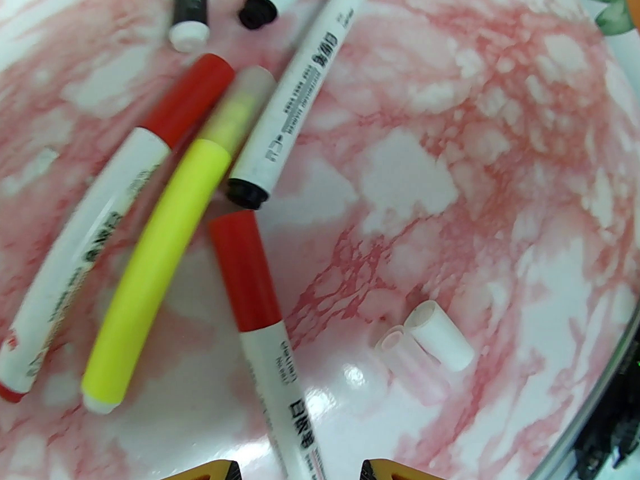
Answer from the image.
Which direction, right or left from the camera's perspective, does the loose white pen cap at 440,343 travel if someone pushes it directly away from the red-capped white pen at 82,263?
Right
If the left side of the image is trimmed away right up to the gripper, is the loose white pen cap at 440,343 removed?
No
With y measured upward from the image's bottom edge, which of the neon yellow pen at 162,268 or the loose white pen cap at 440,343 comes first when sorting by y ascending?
The loose white pen cap
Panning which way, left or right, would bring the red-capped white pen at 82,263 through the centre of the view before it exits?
Left
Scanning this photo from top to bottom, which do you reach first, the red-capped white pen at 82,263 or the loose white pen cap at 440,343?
The red-capped white pen
